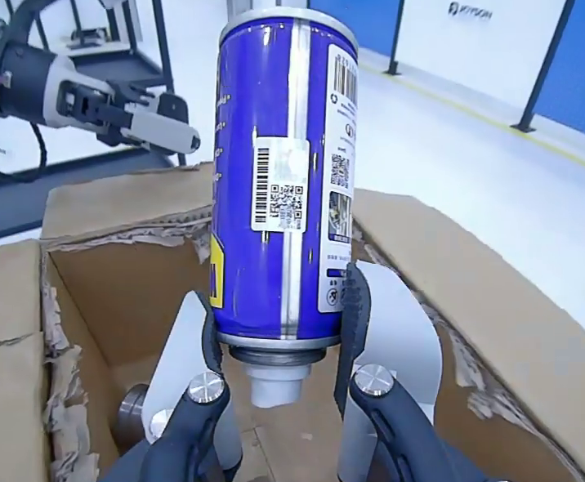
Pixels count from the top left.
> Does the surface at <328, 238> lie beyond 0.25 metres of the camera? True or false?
false
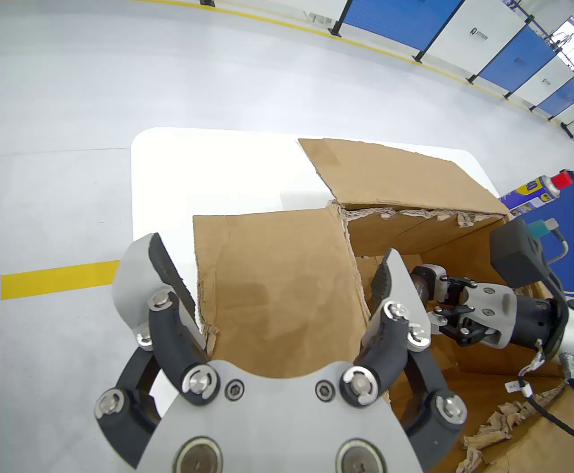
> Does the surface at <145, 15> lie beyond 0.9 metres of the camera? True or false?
true
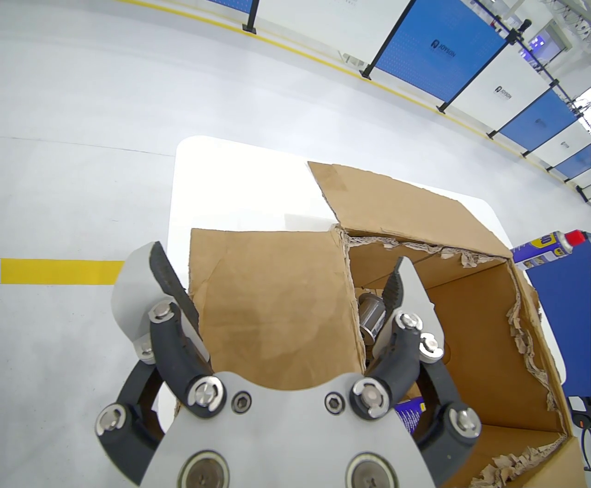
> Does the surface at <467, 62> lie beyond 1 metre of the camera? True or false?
true
